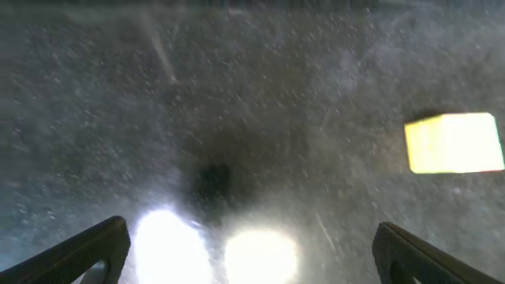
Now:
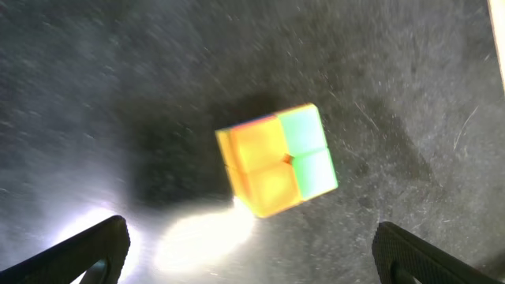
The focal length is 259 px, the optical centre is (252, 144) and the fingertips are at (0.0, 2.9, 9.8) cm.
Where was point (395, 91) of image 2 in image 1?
out of view
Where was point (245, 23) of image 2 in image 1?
[429, 66]
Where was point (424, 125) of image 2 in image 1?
out of view
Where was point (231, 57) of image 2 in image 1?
[419, 84]
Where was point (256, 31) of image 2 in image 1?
[435, 72]
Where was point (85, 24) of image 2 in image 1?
[346, 52]
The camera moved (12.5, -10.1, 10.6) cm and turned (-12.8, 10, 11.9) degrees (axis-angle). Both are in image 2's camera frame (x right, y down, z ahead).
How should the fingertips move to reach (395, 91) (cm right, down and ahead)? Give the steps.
In image 1: out of view, so can't triangulate
Depth ≈ 22.1 cm
Right of the camera = (x - centre x) · depth / focal length = (395 - 252) · 22.1 / 259 = 12.2 cm
Down from the camera = (y - centre y) · depth / focal length = (91 - 144) · 22.1 / 259 = -4.5 cm
Offset = (right, down, depth) - fingertips = (12.2, -4.5, 22.1) - (0.0, 2.9, 9.8) = (12.2, -7.4, 12.3) cm
Would closing now pinch that exact spot? no
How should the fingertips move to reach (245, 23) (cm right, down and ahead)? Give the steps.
In image 1: (429, 66)
Lens distortion: small
Without the rotation = (429, 66) rotated by (12.8, -10, -11.9) degrees = (359, -24)
Shift in x = 359 - 245 = 114 px
Pixels from centre = 359 - 252 = 107 px
Depth = (focal length · move right - pixels from centre · move ahead) / shift = (259 · 12.5 - 107 · 10.6) / 114 = (3237.5 - 1134.2) / 114 = 2103.3 / 114 = 18.5 cm
Right of the camera ≈ -0.5 cm
Down from the camera ≈ -8.8 cm
Offset = (right, down, depth) - fingertips = (-0.5, -8.8, 18.5) - (0.0, 2.9, 9.8) = (-0.5, -11.7, 8.7) cm
Would closing now pinch that exact spot? no
